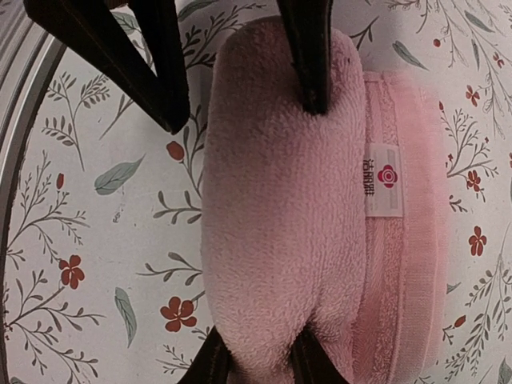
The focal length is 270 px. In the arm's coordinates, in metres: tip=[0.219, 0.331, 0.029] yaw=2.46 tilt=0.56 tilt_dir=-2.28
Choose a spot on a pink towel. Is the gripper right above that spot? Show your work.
Pink towel: at (286, 267)
Spot straight below the gripper: (260, 329)
Offset right in the picture ≈ 0.008 m
Offset up in the picture ≈ 0.028 m
Picture right, in the arm's axes = (cos(yaw), sin(yaw)) = (cos(2.46), sin(2.46)) = (-0.777, 0.630)
Picture up, in the arm's axes = (-sin(yaw), cos(yaw)) = (-0.630, -0.777)
Move = offset right × picture right + offset up × picture up = 0.008 × (-0.777, 0.630) + 0.028 × (-0.630, -0.777) = (-0.024, -0.017) m
Target = tip + move = (0.219, 0.331) + (-0.024, -0.017) = (0.195, 0.314) m
Length of the move = √((-0.024)² + (-0.017)²) = 0.029 m
Lined up (within 0.02 m)? 0.029 ≥ 0.02, so no
